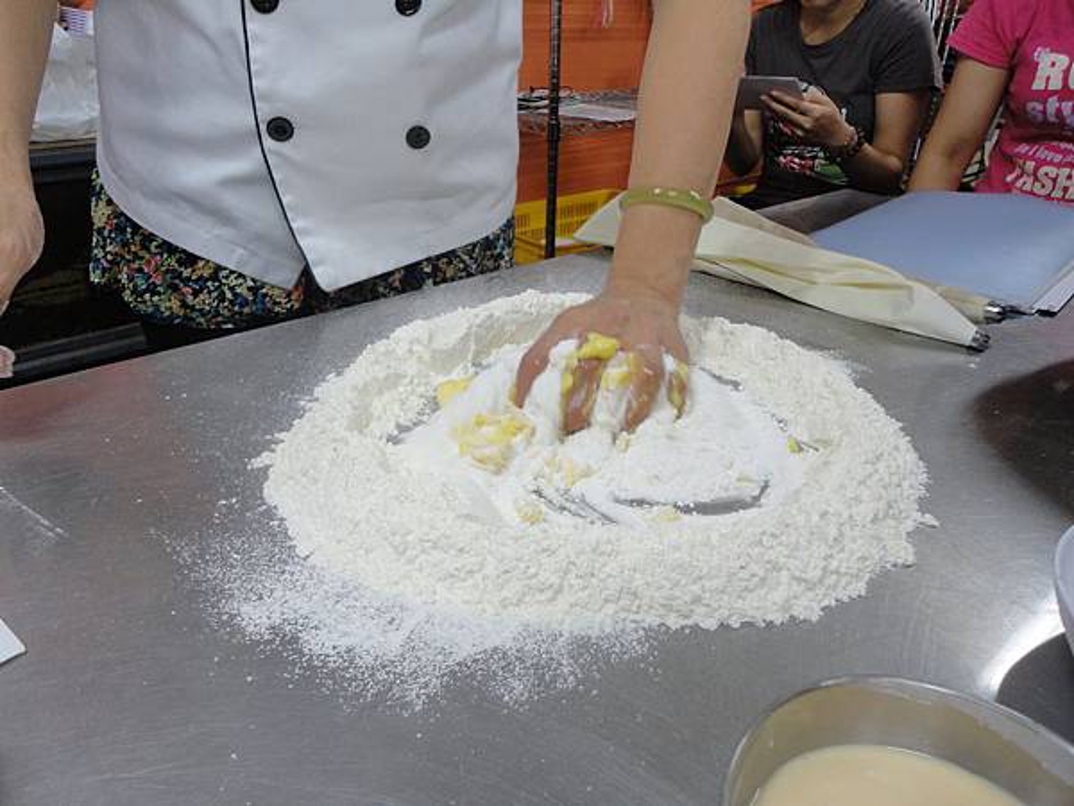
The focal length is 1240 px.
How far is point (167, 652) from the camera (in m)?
0.696
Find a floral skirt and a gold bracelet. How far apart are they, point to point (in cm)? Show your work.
Floral skirt: at (244, 296), depth ≈ 102.2 cm
Gold bracelet: at (670, 201), depth ≈ 95.5 cm
Difference across the image ≈ 35.0 cm
Depth difference = 102.2 - 95.5 = 6.7 cm
Distance = sqrt(difference across the image^2 + depth difference^2) = sqrt(35.0^2 + 6.7^2) = 35.6 cm
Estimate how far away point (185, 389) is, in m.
0.926
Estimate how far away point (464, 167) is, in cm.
104.7
